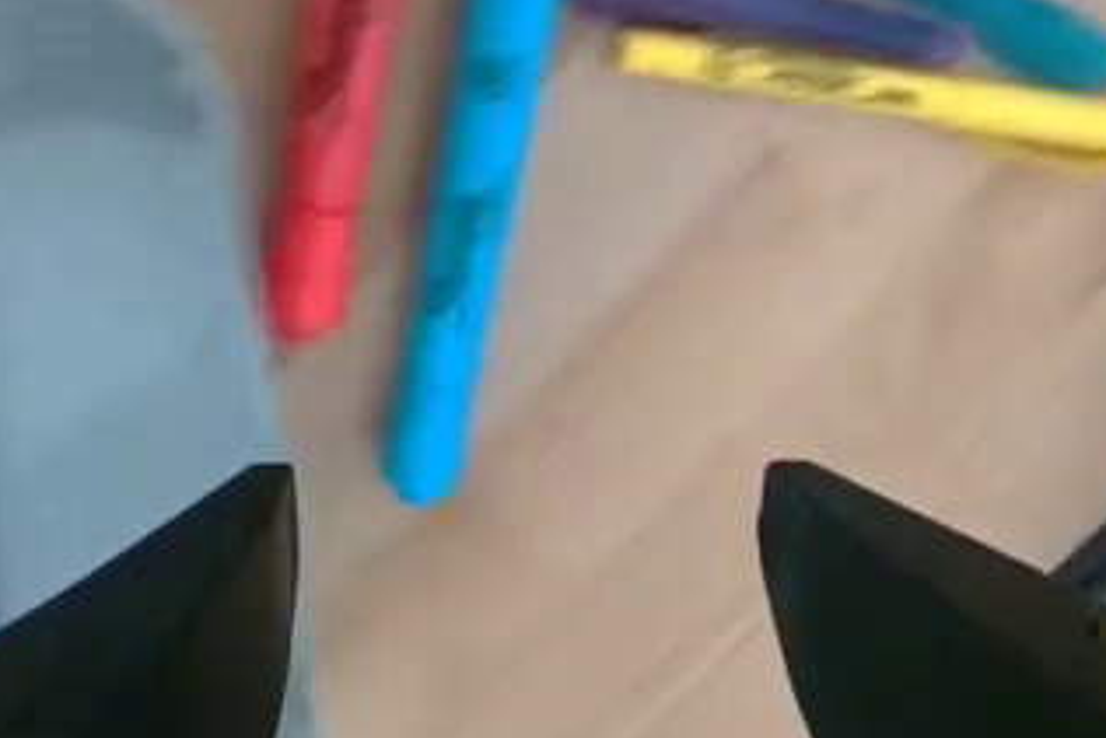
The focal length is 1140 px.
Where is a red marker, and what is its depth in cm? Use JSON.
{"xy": [351, 19], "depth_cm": 20.6}
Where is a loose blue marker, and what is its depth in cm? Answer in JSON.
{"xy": [463, 211], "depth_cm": 22.5}
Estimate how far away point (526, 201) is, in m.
0.24
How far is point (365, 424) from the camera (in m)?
0.25
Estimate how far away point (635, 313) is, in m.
0.26
